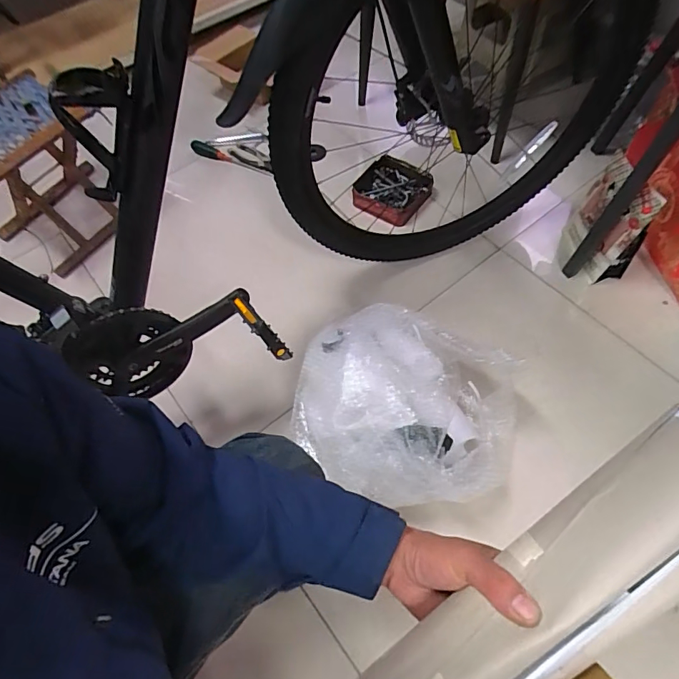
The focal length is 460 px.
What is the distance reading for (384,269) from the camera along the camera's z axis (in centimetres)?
103.5

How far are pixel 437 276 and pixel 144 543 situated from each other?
0.83m

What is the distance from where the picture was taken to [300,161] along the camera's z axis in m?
0.84

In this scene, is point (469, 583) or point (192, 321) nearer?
point (469, 583)

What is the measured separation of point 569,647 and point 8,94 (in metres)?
1.31

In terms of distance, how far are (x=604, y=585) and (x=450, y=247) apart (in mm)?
841

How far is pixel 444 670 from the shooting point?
341mm

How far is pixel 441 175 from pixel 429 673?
0.94m

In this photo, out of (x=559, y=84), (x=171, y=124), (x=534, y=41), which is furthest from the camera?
(x=559, y=84)

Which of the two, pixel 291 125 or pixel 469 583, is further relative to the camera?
pixel 291 125

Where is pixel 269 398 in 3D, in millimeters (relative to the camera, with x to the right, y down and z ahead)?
(-159, 134, 1055)

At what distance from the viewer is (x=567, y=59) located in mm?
1023

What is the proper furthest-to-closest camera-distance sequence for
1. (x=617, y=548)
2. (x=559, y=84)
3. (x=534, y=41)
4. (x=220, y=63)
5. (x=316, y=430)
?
(x=220, y=63) > (x=559, y=84) > (x=534, y=41) > (x=316, y=430) > (x=617, y=548)

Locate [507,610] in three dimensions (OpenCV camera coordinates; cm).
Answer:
(12.3, 19.9, 34.0)

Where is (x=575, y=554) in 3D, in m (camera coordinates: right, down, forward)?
(0.177, 0.161, 0.346)

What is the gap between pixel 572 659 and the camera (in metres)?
0.33

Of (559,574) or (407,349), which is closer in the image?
(559,574)

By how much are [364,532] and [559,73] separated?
1131mm

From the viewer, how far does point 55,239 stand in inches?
45.10

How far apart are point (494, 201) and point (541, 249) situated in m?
0.20

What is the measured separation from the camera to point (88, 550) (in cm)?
30.1

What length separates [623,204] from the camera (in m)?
0.85

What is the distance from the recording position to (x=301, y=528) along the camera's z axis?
1.370 ft
